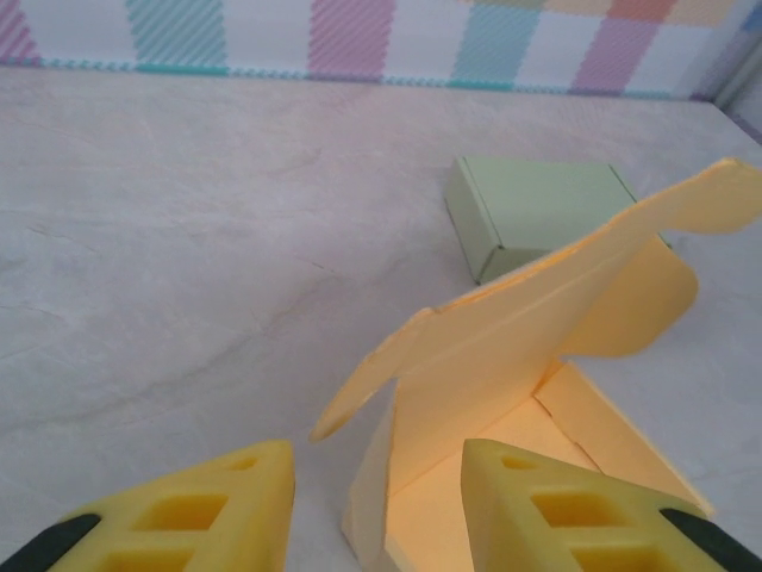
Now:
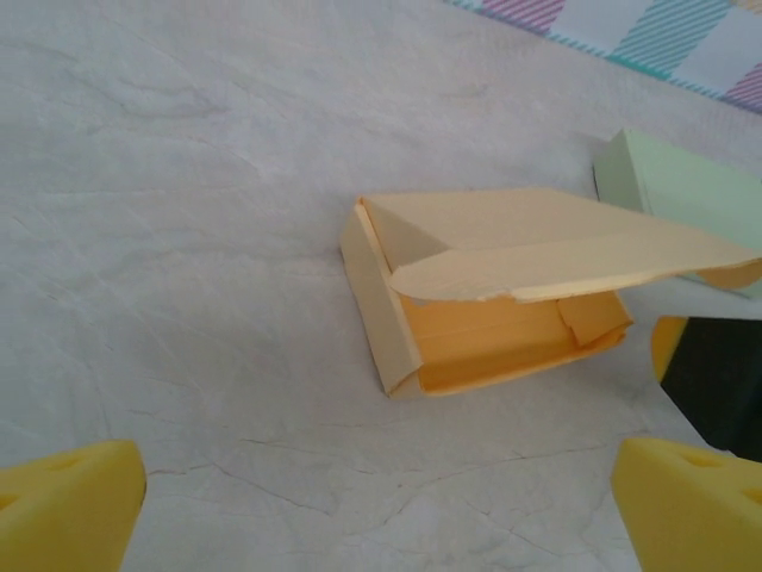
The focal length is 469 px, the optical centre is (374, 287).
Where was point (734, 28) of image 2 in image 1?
[549, 29]
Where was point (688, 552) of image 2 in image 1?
on the gripper
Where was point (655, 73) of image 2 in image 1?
[498, 85]
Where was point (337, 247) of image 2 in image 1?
[164, 377]
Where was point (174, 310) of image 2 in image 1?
out of view
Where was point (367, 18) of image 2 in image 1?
[181, 118]
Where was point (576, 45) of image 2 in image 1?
[414, 81]
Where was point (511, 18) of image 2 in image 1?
[341, 75]
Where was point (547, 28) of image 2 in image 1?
[379, 74]
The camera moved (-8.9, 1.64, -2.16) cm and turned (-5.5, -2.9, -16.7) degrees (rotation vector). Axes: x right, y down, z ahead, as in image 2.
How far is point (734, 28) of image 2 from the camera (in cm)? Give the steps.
Same point in image 1: (549, 29)
Lens distortion: small
Without the rotation = (549, 29) rotated by (5.5, 2.9, 16.7) degrees = (667, 32)
Parallax in x = 667 - 734 = -67 px
Pixels from centre = 667 - 374 = 293 px
Depth = (focal length * move right - pixels from centre * move ahead) / parallax = (469 * (-8.9) - 293 * (-2.16)) / (-67) = (-4174.1 - (-632.88)) / (-67) = -3541.22 / (-67) = 52.9 cm
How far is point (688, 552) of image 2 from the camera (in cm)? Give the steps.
Same point in image 1: it moves with the camera, so can't triangulate
Depth by eye: about 7.3 cm
